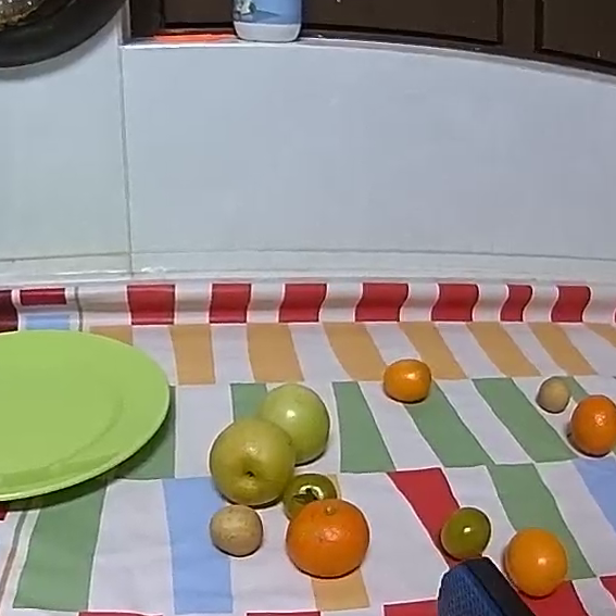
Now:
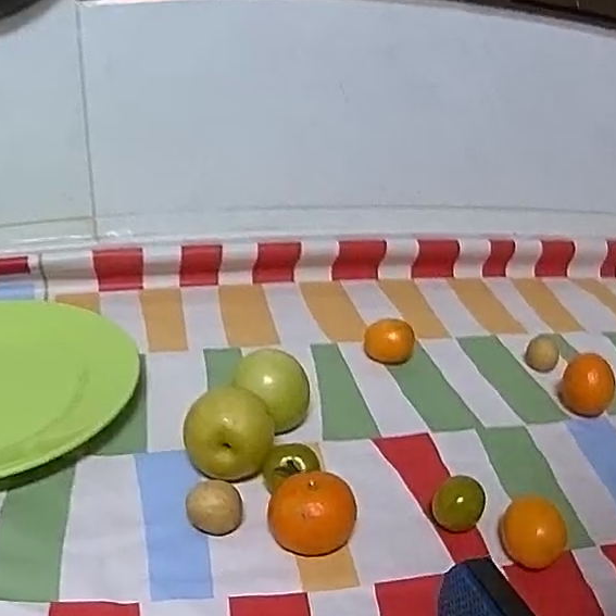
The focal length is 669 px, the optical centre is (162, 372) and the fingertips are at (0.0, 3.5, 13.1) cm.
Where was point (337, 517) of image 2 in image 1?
[352, 542]
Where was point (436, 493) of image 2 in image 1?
[445, 523]
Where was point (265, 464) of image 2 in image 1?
[285, 492]
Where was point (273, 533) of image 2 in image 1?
[290, 556]
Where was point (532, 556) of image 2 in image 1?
[534, 584]
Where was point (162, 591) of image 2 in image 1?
[184, 605]
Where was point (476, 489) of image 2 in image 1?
[483, 521]
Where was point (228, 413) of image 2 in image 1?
[253, 442]
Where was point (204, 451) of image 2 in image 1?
[229, 477]
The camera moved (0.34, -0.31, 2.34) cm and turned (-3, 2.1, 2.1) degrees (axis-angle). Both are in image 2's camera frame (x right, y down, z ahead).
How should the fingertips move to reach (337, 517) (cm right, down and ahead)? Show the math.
Match in image 1: (352, 542)
Lens distortion: too large to triangulate
Depth by eye ≈ 29.5 cm
Right of the camera ≈ 8.0 cm
Down from the camera ≈ 6.6 cm
Offset = (right, down, depth) - fingertips = (8.0, 6.6, 29.5) - (0.0, 3.5, 13.1) = (8.0, 3.1, 16.4) cm
Between the fingers? no
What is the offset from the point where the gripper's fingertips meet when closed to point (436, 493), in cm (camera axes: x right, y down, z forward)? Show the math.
Match in image 1: (445, 523)
Lens distortion: too large to triangulate
Depth by eye ≈ 31.0 cm
Right of the camera ≈ 13.6 cm
Down from the camera ≈ 6.0 cm
Offset = (right, down, depth) - fingertips = (13.6, 6.0, 31.0) - (0.0, 3.5, 13.1) = (13.6, 2.5, 17.9) cm
Between the fingers? no
